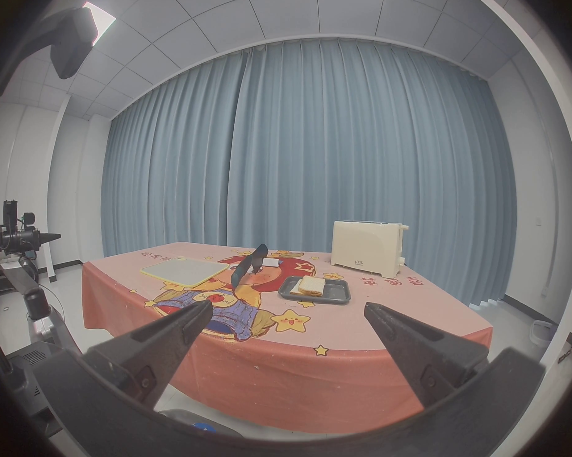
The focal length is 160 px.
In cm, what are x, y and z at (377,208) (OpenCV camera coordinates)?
(70.0, -15.3, 111.6)

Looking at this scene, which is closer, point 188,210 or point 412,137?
point 412,137

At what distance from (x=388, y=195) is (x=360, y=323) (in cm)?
115.6

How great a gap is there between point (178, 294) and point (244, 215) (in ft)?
3.532

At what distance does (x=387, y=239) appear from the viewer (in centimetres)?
41.8

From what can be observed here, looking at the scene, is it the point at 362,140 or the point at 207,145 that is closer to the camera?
the point at 362,140

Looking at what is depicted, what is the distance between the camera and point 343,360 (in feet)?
0.555

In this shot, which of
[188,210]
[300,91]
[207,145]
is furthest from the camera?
[188,210]

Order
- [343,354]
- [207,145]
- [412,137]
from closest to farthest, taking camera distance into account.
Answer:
[343,354] → [412,137] → [207,145]

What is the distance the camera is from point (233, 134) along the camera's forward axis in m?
1.264

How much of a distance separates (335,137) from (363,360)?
133.9 centimetres

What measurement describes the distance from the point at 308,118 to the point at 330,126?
0.636 ft

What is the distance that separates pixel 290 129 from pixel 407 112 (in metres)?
1.027

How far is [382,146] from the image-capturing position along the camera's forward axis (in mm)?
1047

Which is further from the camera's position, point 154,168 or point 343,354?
point 154,168

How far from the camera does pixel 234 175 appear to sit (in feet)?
4.290

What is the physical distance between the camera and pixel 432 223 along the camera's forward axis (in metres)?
1.028

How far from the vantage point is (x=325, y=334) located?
22.1cm

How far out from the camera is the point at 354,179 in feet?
3.665

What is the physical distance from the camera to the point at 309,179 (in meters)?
1.200

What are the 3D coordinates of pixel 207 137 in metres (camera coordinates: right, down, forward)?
(-0.785, -0.898, 1.365)

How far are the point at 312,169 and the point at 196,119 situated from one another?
53.90 inches

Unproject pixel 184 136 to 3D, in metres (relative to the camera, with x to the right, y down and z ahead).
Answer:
(-1.105, -0.985, 1.408)
